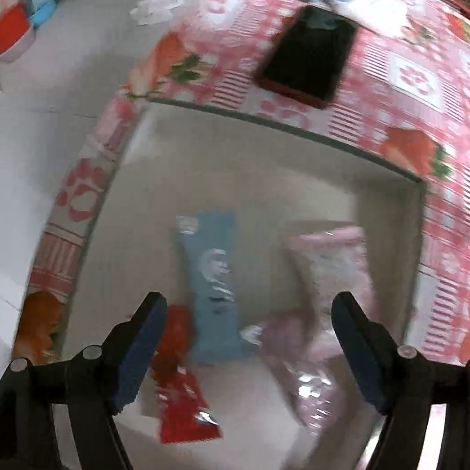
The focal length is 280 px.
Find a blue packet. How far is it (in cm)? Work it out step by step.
Location: (206, 235)
Edges: (202, 213), (222, 361)
Span in the image = √((222 − 202)² + (361 − 213)²) = 149 px
Real span ≈ 9.4 cm
Distance from the camera = focal length × real span / span in the image = 280 × 9.4 / 149 = 17.7 cm
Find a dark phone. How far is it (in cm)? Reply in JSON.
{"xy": [306, 63], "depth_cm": 22.0}
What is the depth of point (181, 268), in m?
0.175
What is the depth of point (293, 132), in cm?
17.2
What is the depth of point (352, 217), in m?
0.190
